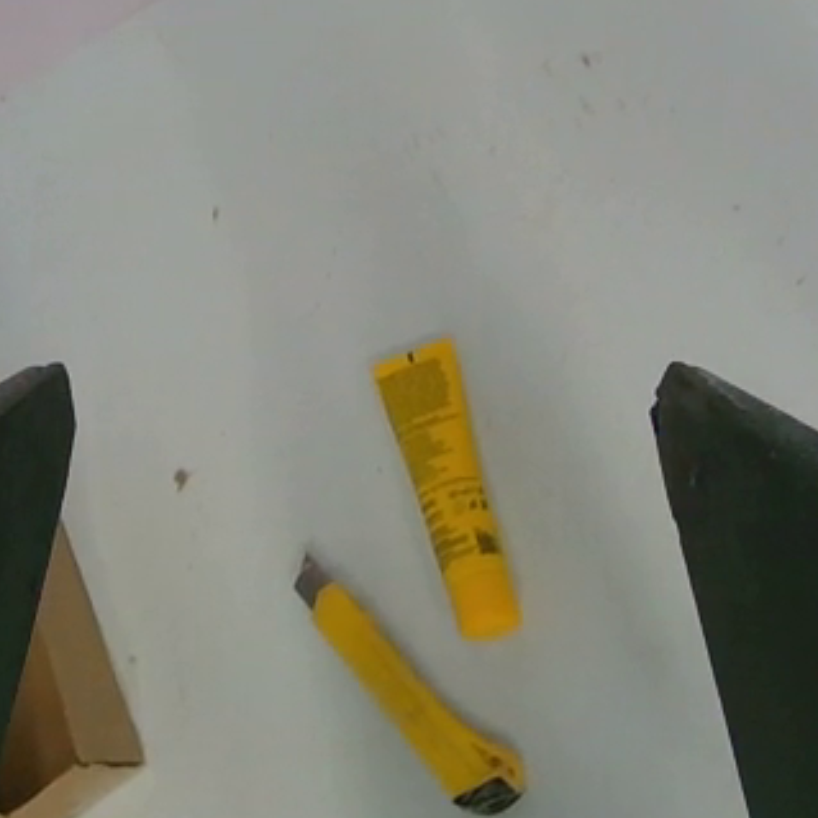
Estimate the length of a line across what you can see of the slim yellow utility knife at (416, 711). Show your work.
Real span ≈ 12.4 cm
Edge pixels: (313, 613), (514, 804)
Span in the image = sqrt((514 - 313)^2 + (804 - 613)^2) = 277 px
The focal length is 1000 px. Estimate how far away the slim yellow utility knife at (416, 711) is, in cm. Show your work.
Depth = focal length * real span / span in the image = 1000 * 12.4 / 277 = 44.8 cm
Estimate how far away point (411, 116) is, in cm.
61.0
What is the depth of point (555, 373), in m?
0.50
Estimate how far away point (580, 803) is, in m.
0.42
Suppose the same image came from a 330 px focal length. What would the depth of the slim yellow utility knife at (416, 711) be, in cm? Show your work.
Depth = focal length * real span / span in the image = 330 * 12.4 / 277 = 14.8 cm
